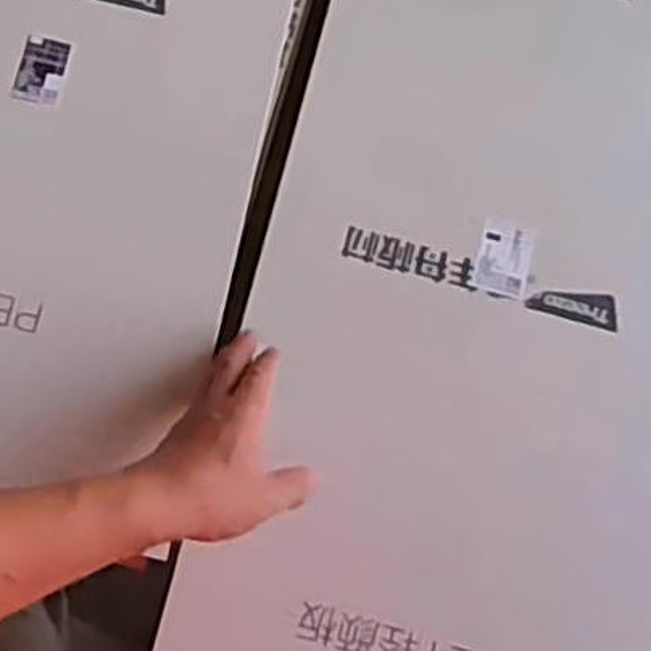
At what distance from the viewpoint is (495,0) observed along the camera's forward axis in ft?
2.57

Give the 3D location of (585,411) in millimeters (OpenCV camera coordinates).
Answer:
(190, 62, 736)

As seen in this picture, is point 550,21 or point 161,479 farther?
point 550,21

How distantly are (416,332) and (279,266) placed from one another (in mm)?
116

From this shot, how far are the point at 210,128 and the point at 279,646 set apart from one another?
0.39 metres

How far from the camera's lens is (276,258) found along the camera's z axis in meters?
0.71

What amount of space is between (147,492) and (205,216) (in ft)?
0.85

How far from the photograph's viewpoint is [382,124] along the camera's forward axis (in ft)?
2.44

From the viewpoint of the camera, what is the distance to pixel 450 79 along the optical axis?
76.5 centimetres

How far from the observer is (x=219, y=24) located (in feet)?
2.39

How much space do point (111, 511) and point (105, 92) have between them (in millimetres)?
352

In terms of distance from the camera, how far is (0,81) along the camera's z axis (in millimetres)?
685

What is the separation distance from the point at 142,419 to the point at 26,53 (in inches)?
11.99

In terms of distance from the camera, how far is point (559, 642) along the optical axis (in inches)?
27.82

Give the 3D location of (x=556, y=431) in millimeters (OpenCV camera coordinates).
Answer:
(168, 77, 734)

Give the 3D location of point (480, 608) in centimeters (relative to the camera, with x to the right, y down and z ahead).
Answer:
(10.7, 20.2, 70.6)

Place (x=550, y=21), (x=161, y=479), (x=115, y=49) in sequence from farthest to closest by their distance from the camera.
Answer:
(x=550, y=21) > (x=115, y=49) > (x=161, y=479)

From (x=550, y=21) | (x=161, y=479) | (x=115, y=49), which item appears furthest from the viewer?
(x=550, y=21)

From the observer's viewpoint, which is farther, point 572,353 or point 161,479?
point 572,353

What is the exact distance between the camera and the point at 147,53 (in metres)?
0.71

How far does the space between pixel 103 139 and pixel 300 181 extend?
0.521 feet

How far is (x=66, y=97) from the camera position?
27.39 inches
